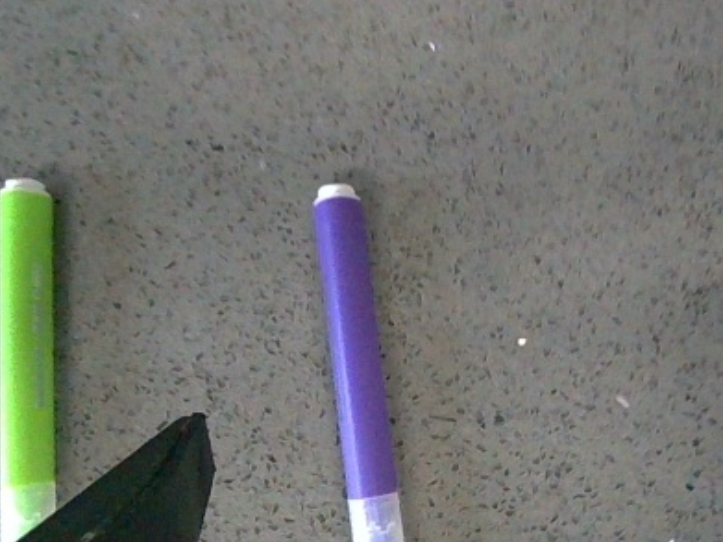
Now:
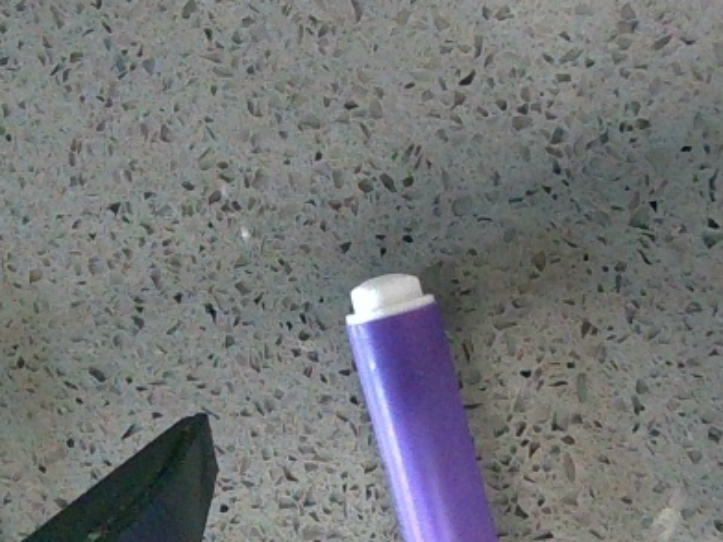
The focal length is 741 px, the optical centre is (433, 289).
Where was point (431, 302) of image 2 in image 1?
[359, 201]
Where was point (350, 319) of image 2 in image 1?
[317, 201]
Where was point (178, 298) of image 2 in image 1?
[216, 193]
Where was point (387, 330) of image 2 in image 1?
[336, 207]
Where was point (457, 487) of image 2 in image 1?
[360, 295]
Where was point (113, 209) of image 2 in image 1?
[188, 143]
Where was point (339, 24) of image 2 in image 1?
[331, 69]
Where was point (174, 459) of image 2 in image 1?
on the gripper
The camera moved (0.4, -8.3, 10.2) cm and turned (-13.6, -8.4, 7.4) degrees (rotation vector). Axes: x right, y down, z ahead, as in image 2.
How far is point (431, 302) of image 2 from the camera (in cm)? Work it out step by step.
Match in image 1: (359, 201)
Lens distortion: small
With the camera's turn undone = (359, 201) rotated by (13.6, 8.4, -7.4) degrees = (444, 19)
Shift in y = 19 - 302 = -283 px
Pixels from centre = 19 - 289 = -270 px
Depth = (focal length × move down - pixels from centre × move ahead) / shift = (741 × (-8.3) - (-270) × 10.2) / (-283) = (-6150.3 - (-2754)) / (-283) = -3396.3 / (-283) = 12.0 cm
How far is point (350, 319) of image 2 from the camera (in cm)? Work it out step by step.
Match in image 1: (317, 201)
Lens distortion: small
With the camera's turn undone = (317, 201) rotated by (13.6, 8.4, -7.4) degrees = (401, 26)
Shift in y = 26 - 319 = -293 px
Pixels from centre = 26 - 289 = -263 px
Depth = (focal length × move down - pixels from centre × move ahead) / shift = (741 × (-8.3) - (-263) × 10.2) / (-293) = (-6150.3 - (-2682.6)) / (-293) = -3467.7 / (-293) = 11.8 cm
